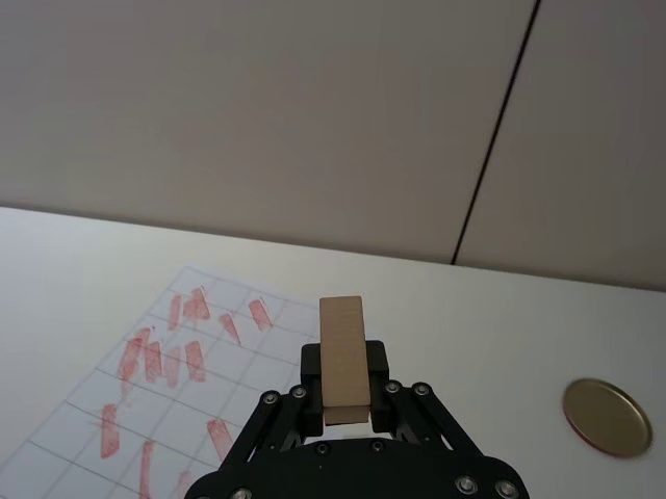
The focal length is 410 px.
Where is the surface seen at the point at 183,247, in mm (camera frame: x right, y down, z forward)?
(-166, -2, 446)

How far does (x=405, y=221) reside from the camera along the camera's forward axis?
44.7cm

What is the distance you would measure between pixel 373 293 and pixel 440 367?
98mm

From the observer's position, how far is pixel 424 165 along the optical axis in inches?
16.02

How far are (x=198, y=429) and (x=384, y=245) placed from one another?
0.265 metres

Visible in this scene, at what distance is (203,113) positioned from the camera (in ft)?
1.319

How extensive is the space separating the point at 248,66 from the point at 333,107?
0.086 meters

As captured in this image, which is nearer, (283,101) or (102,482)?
(102,482)

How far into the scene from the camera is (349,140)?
1.315 ft

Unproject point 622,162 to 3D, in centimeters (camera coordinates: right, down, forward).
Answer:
(27.1, -8.2, 38.2)

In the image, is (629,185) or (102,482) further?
(629,185)

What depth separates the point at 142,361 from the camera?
0.352 metres

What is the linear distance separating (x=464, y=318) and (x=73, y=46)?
0.454 metres

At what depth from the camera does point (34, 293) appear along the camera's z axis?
394mm

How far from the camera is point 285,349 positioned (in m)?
0.368

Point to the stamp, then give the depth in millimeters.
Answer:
(342, 359), 157 millimeters

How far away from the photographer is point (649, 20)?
0.317m

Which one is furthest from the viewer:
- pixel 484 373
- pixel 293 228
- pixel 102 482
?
pixel 293 228
